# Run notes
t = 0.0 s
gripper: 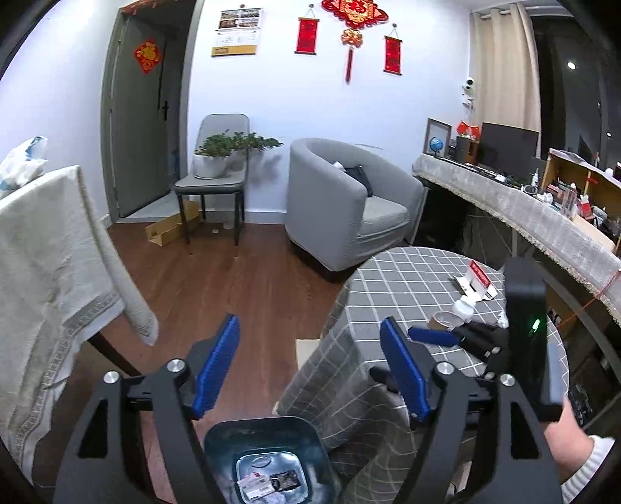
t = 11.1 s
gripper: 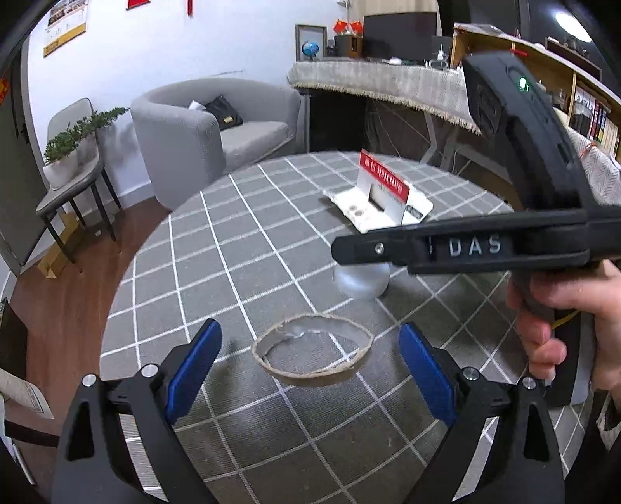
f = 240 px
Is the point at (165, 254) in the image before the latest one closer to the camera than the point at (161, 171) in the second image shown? No
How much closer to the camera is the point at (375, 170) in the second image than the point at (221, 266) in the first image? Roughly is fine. 107 cm
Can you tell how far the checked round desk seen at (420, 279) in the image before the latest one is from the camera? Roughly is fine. 41 cm
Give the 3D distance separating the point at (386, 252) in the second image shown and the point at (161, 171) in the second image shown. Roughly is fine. 101 cm
